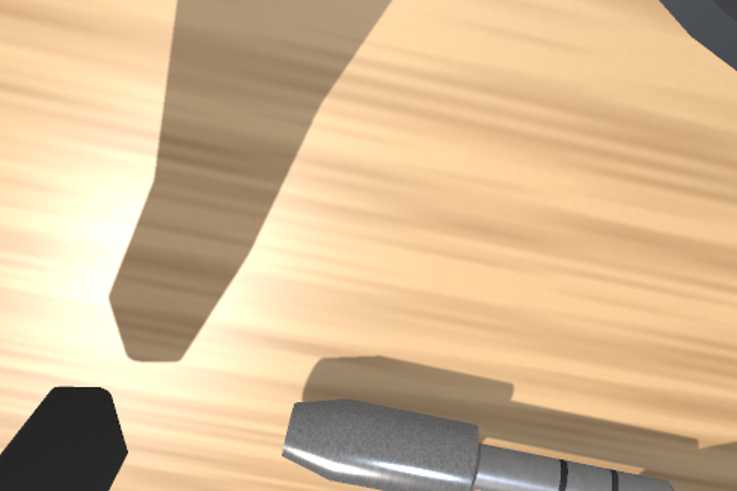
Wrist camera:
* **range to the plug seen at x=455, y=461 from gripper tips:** 0.008 m
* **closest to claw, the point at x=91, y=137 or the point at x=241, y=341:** The point at x=241, y=341
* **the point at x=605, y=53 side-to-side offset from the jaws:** Right by 0.013 m
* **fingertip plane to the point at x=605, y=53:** 0.009 m
